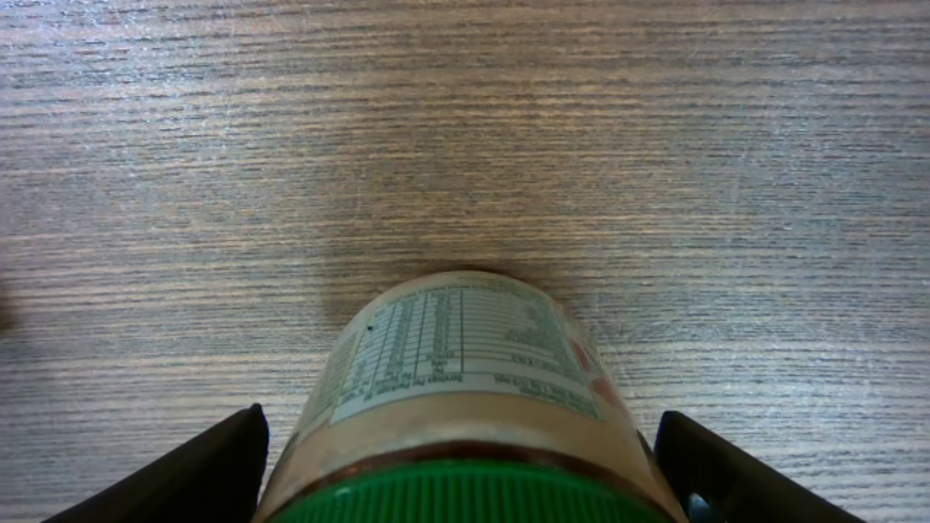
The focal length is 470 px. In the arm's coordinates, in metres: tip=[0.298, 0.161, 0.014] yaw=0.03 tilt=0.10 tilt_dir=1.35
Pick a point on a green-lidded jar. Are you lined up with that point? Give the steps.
Green-lidded jar: at (467, 422)
Where the gripper would land: (457, 363)
Gap right in the picture ≈ 0.001 m
Gap up in the picture ≈ 0.024 m (as if seen from straight overhead; perspective puts the point's pixel below the landing spot)
Picture right, in the arm's axes = (cos(yaw), sin(yaw)) = (cos(0.03), sin(0.03)) = (1.000, 0.030)
Picture up, in the arm's axes = (-sin(yaw), cos(yaw)) = (-0.030, 1.000)
Move = gap right × picture right + gap up × picture up = 0.001 × (1.000, 0.030) + 0.024 × (-0.030, 1.000) = (0.000, 0.024) m
Target = tip + move = (0.298, 0.161) + (0.000, 0.024) = (0.298, 0.185) m
Distance to move = √(0.000² + 0.024²) = 0.024 m
Lined up (within 0.02 m)? 0.024 ≥ 0.02, so no
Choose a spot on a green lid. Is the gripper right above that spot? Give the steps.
Green lid: at (430, 491)
Where the gripper would land: (457, 363)
Gap right in the picture ≈ -0.003 m
Gap up in the picture ≈ 0.020 m (as if seen from straight overhead; perspective puts the point's pixel below the landing spot)
Picture right, in the arm's axes = (cos(yaw), sin(yaw)) = (cos(0.03), sin(0.03)) = (1.000, 0.030)
Picture up, in the arm's axes = (-sin(yaw), cos(yaw)) = (-0.030, 1.000)
Move = gap right × picture right + gap up × picture up = -0.003 × (1.000, 0.030) + 0.020 × (-0.030, 1.000) = (-0.004, 0.020) m
Target = tip + move = (0.298, 0.161) + (-0.004, 0.020) = (0.294, 0.181) m
Distance to move = √((-0.004)² + 0.020²) = 0.02040 m
Lined up (within 0.02 m)? 0.02040 ≥ 0.02, so no
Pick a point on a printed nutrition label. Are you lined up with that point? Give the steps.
Printed nutrition label: at (467, 336)
Where the gripper would land: (457, 363)
Gap right in the picture ≈ 0.002 m
Gap up in the picture ≈ 0.025 m
Picture right, in the arm's axes = (cos(yaw), sin(yaw)) = (cos(0.03), sin(0.03)) = (1.000, 0.030)
Picture up, in the arm's axes = (-sin(yaw), cos(yaw)) = (-0.030, 1.000)
Move = gap right × picture right + gap up × picture up = 0.002 × (1.000, 0.030) + 0.025 × (-0.030, 1.000) = (0.001, 0.025) m
Target = tip + move = (0.298, 0.161) + (0.001, 0.025) = (0.299, 0.186) m
Distance to move = √(0.001² + 0.025²) = 0.025 m
Lined up (within 0.02 m)? 0.025 ≥ 0.02, so no
